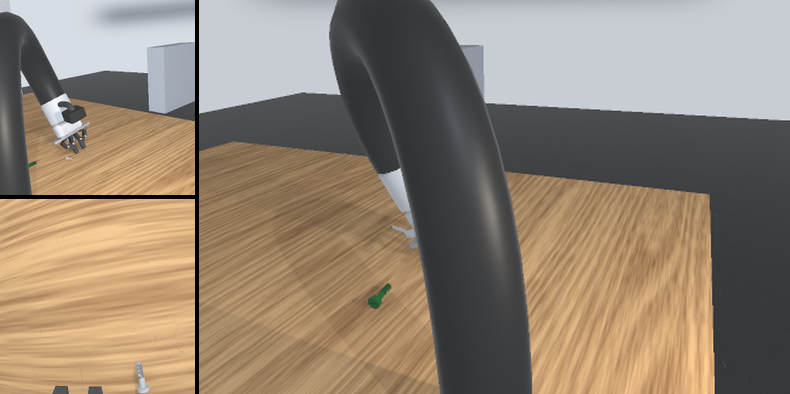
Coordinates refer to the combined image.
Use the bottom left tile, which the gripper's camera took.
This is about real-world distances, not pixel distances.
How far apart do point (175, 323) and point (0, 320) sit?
137mm

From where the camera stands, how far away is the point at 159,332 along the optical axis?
0.104 m

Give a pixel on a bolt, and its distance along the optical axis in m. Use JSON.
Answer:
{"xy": [142, 380], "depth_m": 0.098}

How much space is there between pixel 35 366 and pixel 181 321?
0.362 ft

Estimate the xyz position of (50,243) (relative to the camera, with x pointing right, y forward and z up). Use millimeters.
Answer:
(-36, 126, 41)

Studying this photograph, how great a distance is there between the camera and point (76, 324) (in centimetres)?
11.6

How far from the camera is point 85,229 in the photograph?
12.0 centimetres

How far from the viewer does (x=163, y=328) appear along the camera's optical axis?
0.339 feet

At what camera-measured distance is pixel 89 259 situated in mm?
118

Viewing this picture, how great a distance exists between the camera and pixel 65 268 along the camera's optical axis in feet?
0.397

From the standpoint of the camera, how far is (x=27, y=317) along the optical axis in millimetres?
126

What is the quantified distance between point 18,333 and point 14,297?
1.17 inches

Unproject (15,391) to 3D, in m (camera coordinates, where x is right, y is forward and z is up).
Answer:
(-0.072, 0.125, -0.083)

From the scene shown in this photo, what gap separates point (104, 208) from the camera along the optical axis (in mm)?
118
